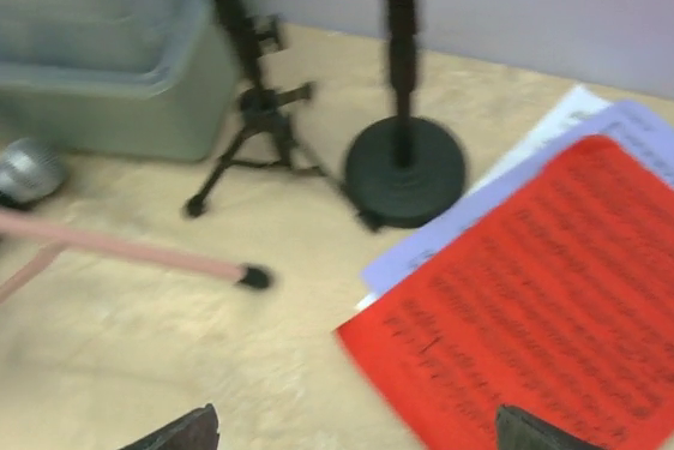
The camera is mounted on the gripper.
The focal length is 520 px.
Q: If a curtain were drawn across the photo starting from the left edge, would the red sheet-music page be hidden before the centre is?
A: No
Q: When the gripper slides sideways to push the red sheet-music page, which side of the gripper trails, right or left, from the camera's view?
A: Left
